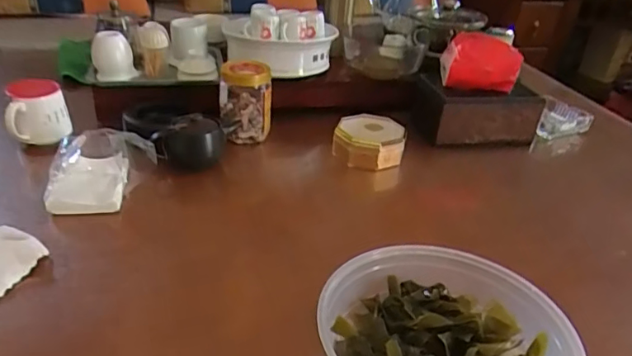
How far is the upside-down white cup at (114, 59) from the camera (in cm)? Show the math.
Opposite edges: (114, 30), (114, 81)
True size: about 9.3 cm
Size in pixels = 81 - 30 = 51 px
Focal length: about 520 px
Depth = focal length * true size / size in pixels = 520 * 9.3 / 51 = 94.8 cm
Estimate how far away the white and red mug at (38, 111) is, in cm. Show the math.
Opposite edges: (4, 116), (70, 117)
True size: about 10.8 cm
Size in pixels = sqrt((70 - 4)^2 + (117 - 116)^2) = 66 px
Depth = focal length * true size / size in pixels = 520 * 10.8 / 66 = 85.1 cm
